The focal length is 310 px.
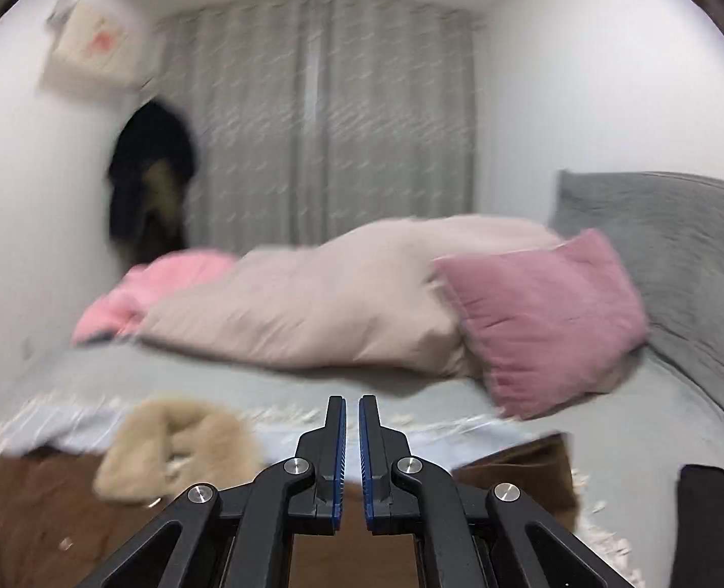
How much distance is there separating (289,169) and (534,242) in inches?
71.52

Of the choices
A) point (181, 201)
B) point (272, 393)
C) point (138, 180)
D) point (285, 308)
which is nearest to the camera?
point (272, 393)

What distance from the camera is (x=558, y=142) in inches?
53.91

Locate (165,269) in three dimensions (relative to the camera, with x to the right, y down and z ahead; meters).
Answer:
(-0.802, -0.112, 1.092)

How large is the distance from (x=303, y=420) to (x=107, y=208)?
81.91 inches

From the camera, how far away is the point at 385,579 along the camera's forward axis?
0.202m

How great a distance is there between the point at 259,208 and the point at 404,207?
108.8 cm

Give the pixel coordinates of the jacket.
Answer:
(38,516)

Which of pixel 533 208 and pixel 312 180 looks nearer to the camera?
pixel 533 208

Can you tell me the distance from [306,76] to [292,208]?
41.31 inches

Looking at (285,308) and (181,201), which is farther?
(181,201)

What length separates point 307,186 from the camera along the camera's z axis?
84.92 inches

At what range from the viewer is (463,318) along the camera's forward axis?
0.649 metres

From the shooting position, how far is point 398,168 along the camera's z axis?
2.184 metres

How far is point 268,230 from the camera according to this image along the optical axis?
2.226 metres

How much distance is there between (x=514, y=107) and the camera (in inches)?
66.27

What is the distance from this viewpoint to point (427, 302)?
2.224 ft

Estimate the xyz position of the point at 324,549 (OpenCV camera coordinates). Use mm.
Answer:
(-39, 267, 243)
